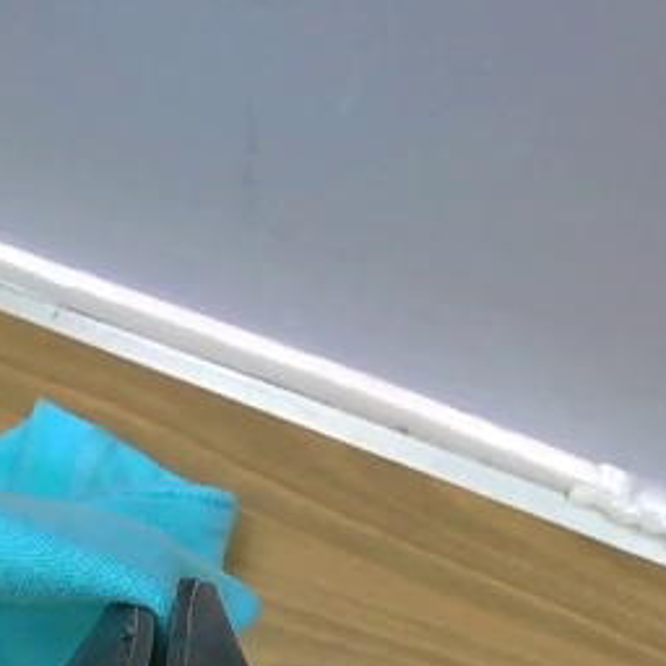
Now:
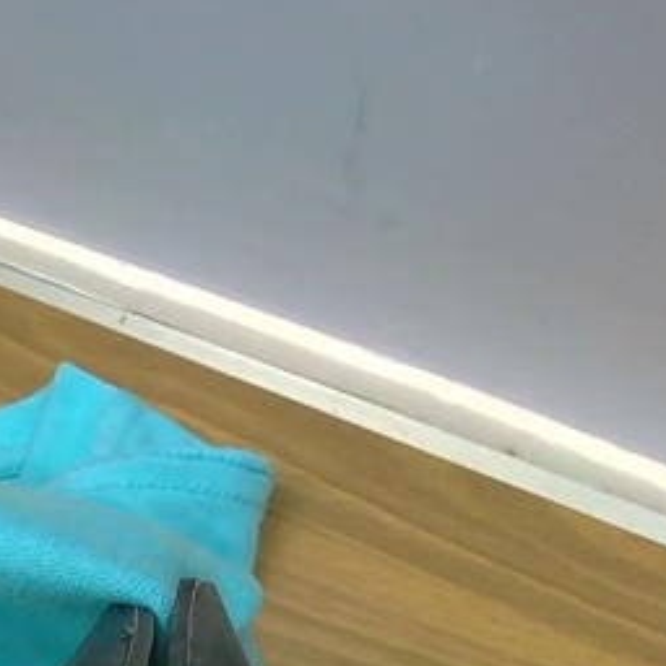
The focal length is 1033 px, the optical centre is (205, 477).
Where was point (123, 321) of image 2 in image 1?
[55, 317]
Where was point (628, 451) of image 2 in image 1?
[501, 428]
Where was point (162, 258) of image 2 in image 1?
[88, 260]
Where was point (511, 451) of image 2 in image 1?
[399, 431]
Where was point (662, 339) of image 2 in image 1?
[520, 335]
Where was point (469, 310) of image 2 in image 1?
[358, 309]
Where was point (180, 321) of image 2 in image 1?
[107, 317]
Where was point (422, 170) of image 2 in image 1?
[307, 191]
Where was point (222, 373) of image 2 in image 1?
[144, 365]
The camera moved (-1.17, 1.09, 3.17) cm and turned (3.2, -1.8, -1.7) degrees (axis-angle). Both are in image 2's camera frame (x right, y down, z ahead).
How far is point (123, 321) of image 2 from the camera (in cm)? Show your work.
In image 1: (55, 317)
Lens distortion: small
Without the rotation = (55, 317) rotated by (-3.2, 1.8, 1.7) degrees = (93, 372)
Disparity in y = 372 - 321 = 51 px
Pixels from centre = 372 - 477 = -105 px
Depth = (focal length * move down - pixels from centre * move ahead) / disparity = (1033 * 1.09 - (-105) * 3.17) / 51 = (1125.97 - (-332.85)) / 51 = 1458.82 / 51 = 28.6 cm
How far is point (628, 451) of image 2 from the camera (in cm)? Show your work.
In image 1: (501, 428)
Lens distortion: small
Without the rotation = (501, 428) rotated by (-3.2, 1.8, 1.7) degrees = (537, 495)
Disparity in x = 537 - 628 = -91 px
Pixels from centre = 537 - 205 = 332 px
Depth = (focal length * move right - pixels from centre * move ahead) / disparity = (1033 * (-1.17) - 332 * 3.17) / (-91) = (-1208.61 - 1052.44) / (-91) = -2261.05 / (-91) = 24.8 cm
